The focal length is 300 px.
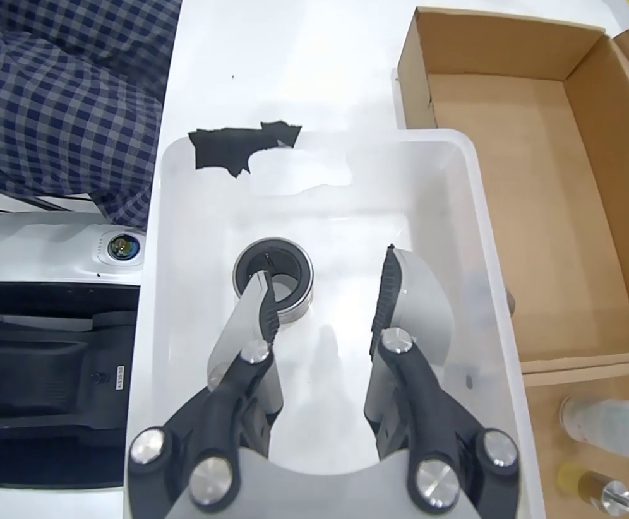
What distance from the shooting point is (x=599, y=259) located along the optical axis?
0.259 meters

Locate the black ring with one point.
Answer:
(272, 247)

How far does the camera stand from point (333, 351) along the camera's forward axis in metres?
0.244

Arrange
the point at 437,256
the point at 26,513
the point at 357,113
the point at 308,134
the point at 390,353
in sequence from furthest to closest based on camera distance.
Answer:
the point at 26,513 → the point at 357,113 → the point at 437,256 → the point at 308,134 → the point at 390,353

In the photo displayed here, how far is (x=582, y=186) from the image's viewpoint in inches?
11.10

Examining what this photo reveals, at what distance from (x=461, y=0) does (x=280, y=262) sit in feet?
1.380

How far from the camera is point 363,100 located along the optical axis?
31.5 cm

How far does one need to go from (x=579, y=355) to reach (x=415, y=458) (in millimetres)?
263

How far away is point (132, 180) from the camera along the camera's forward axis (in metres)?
0.428

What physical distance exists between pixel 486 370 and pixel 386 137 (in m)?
0.156

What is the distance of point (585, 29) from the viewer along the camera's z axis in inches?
10.32

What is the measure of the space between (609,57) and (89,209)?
0.757 metres

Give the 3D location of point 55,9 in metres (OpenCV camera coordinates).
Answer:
(-0.358, -0.346, 0.409)

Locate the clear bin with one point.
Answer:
(386, 137)

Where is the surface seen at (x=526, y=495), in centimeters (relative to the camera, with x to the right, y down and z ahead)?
(10.6, 11.9, 13.0)

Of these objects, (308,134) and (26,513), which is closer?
(308,134)

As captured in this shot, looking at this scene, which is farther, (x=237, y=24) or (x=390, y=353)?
(x=237, y=24)

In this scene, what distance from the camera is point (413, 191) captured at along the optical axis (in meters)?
0.252

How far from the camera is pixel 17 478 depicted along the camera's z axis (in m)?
0.414
